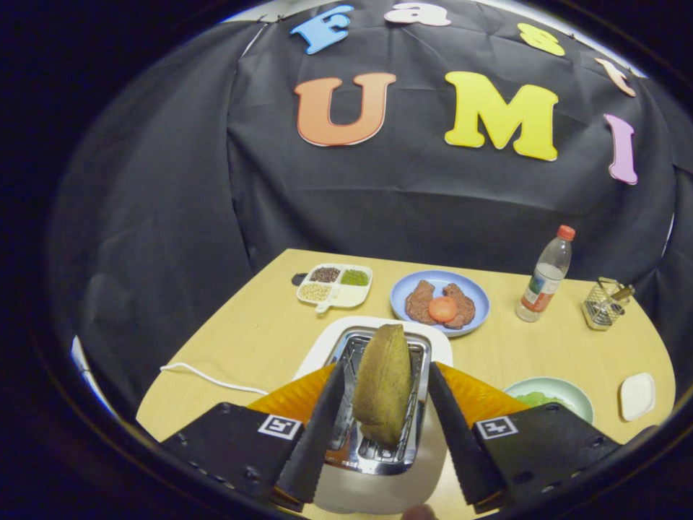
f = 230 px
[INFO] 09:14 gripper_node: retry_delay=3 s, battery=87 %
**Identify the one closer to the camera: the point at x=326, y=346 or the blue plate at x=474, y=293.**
The point at x=326, y=346 is nearer.

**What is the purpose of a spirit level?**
A spirit level is used to check whether a surface is perfectly horizontal or vertical.

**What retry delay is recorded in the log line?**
3 s

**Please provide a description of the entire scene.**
A two-jawed gripper holds a brownish-green, elongated object above a metal-topped white appliance on a light wooden table. Around it are a divided dish, a blue plate of food, a bottle with a red cap, a wire basket and a pale green dish. Behind the table hangs a black cloth decorated with large colourful letters.

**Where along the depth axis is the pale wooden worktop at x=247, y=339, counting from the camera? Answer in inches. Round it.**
15 inches or so.

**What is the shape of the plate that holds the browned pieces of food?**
Round

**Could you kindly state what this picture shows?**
The picture shows a fisheye view of a gripper holding an elongated item over a table set with various foods and containers, in front of a dark curtain bearing colourful letters.

